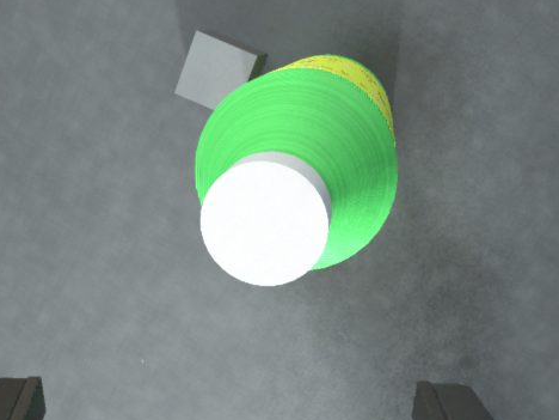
Based on this photo, what's the distance between the cube seen at column 217, row 67 and point column 235, row 365? Roughly is fine. About 169 millimeters
Between the bottle seen at column 278, row 190 and the cube seen at column 217, row 67, how much farther out is the latter? Roughly is fine. About 148 millimeters
Report the depth value at point column 233, row 260. Roughly is fine. About 156 millimeters
How much distance lies between the bottle seen at column 278, row 190 and point column 233, row 260, point to point? Roughly is fine. About 20 millimeters
Looking at this photo, what's the depth of point column 513, row 310? Roughly is fine. About 339 millimeters
Depth reading at point column 229, row 73? Roughly is fine. About 298 millimeters
From the camera, how far is point column 338, row 364? Roughly is fine. About 360 millimeters
Is point column 490, row 201 at less than 700 millimeters from the camera? Yes
